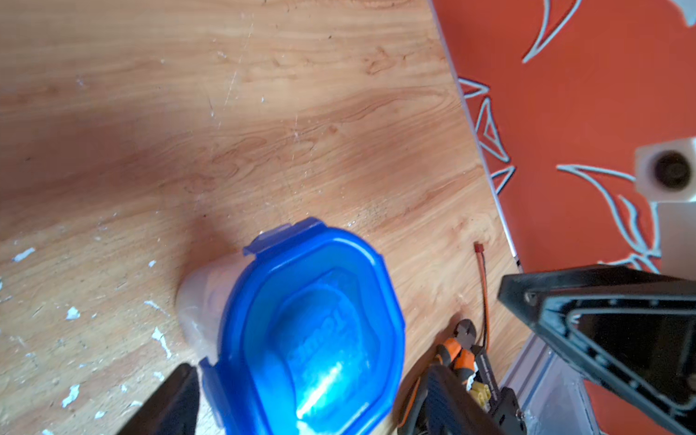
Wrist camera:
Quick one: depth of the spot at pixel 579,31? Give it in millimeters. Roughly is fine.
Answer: ~443 mm.
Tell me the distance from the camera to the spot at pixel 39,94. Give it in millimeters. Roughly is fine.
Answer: ~178 mm.
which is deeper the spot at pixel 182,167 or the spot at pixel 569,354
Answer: The spot at pixel 182,167.
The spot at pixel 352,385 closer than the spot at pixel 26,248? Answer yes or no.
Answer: Yes.
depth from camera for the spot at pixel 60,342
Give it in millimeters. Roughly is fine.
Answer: ~174 mm.
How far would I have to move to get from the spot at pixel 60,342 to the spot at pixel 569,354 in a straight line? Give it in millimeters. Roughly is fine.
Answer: ~294 mm.
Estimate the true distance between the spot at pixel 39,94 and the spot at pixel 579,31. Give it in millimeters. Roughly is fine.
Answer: ~595 mm.
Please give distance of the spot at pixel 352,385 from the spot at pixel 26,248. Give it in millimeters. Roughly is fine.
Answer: ~202 mm.
